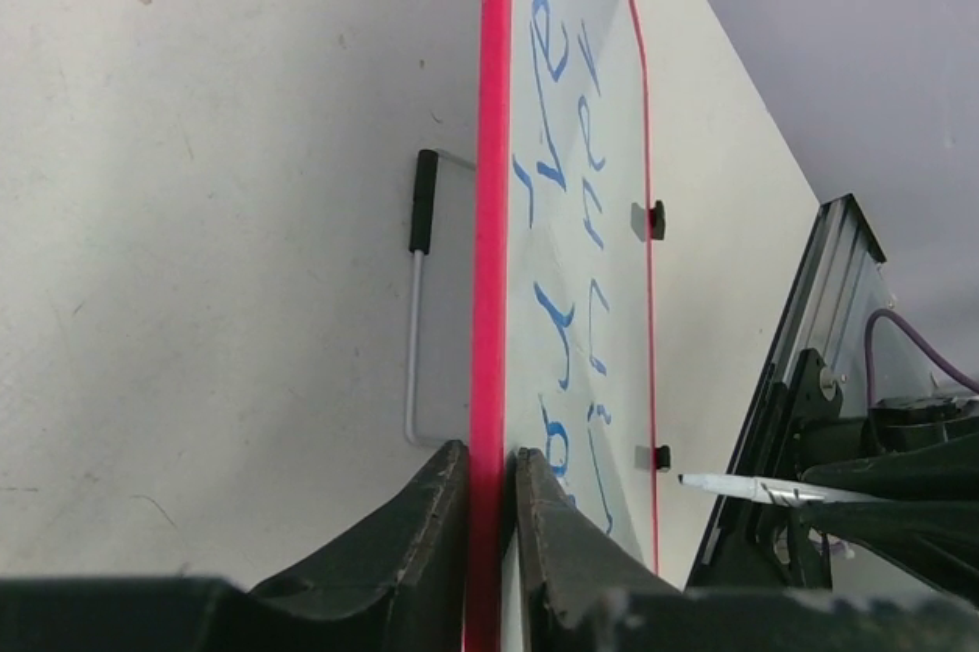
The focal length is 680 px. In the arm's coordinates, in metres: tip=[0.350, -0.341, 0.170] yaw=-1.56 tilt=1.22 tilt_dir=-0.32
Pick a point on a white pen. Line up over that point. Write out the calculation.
White pen: pixel (778, 492)
Going straight down, the gripper lands at: (240, 486)
Offset right in the picture ~ 0.161 m
Offset up in the picture ~ -0.001 m
Picture right, in the arm's axes = (cos(yaw), sin(yaw)) = (cos(-1.56), sin(-1.56)) = (0.011, -1.000)
Picture up, in the arm's axes = (-sin(yaw), cos(yaw)) = (1.000, 0.011)
Move = offset right * picture right + offset up * picture up = 0.161 * (0.011, -1.000) + (-0.001) * (1.000, 0.011) = (0.001, -0.161) m
New position = tip + move = (0.350, -0.341) + (0.001, -0.161) = (0.351, -0.502) m
Length of the move = sqrt(0.001**2 + (-0.161)**2) = 0.161 m
Lined up already (within 0.02 m)? 0.161 >= 0.02, so no
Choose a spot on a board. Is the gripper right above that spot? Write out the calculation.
Board: pixel (561, 253)
Going straight down, the gripper lands at: (240, 486)
Offset right in the picture ~ 0.040 m
Offset up in the picture ~ 0.066 m
Picture right, in the arm's axes = (cos(yaw), sin(yaw)) = (cos(-1.56), sin(-1.56)) = (0.011, -1.000)
Picture up, in the arm's axes = (-sin(yaw), cos(yaw)) = (1.000, 0.011)
Move = offset right * picture right + offset up * picture up = 0.040 * (0.011, -1.000) + 0.066 * (1.000, 0.011) = (0.066, -0.039) m
New position = tip + move = (0.350, -0.341) + (0.066, -0.039) = (0.416, -0.380) m
Length of the move = sqrt(0.066**2 + (-0.039)**2) = 0.077 m
Lined up (within 0.02 m)? 0.077 >= 0.02, so no
